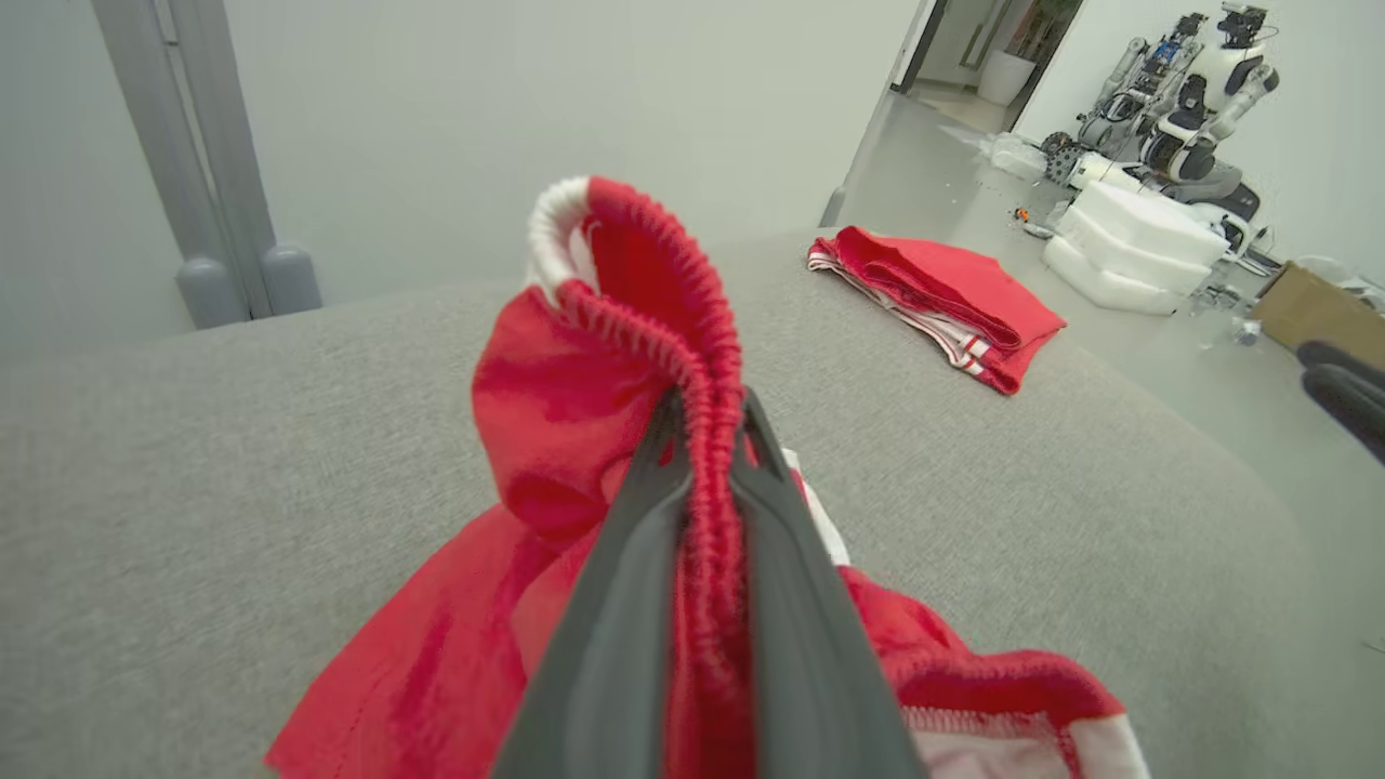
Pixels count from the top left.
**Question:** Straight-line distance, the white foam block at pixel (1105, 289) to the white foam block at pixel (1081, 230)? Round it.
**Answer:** About 0.21 metres.

